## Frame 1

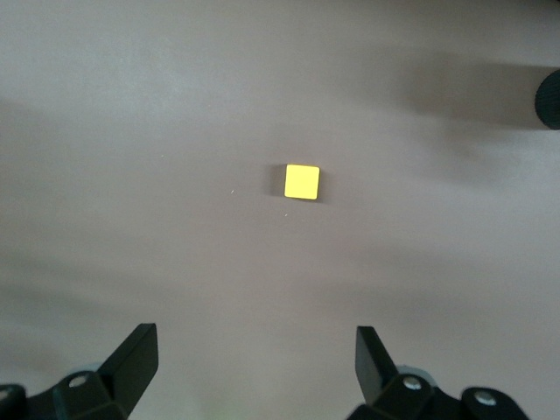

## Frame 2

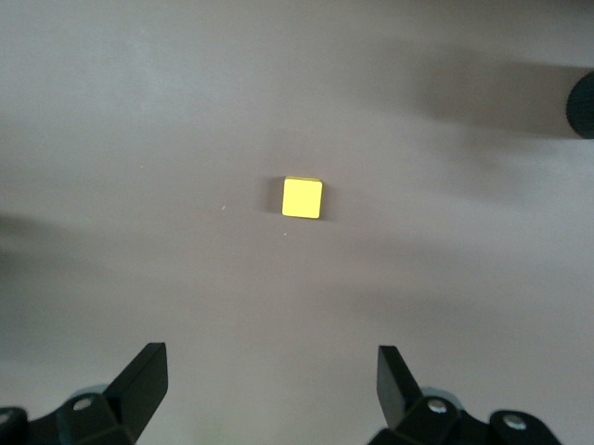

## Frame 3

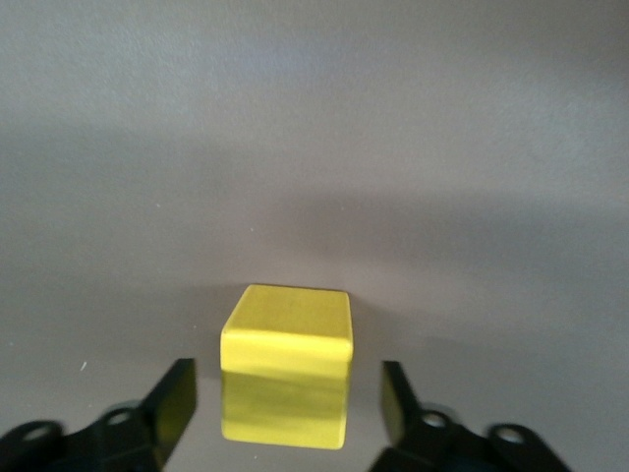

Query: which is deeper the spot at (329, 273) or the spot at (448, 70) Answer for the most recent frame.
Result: spot at (329, 273)
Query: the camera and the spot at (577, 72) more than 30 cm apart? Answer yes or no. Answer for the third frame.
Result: No
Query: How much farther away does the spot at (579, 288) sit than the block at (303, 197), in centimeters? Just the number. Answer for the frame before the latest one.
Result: 7.9
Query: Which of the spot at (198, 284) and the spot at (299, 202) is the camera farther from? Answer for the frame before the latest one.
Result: spot at (198, 284)
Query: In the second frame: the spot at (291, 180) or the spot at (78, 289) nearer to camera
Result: spot at (291, 180)
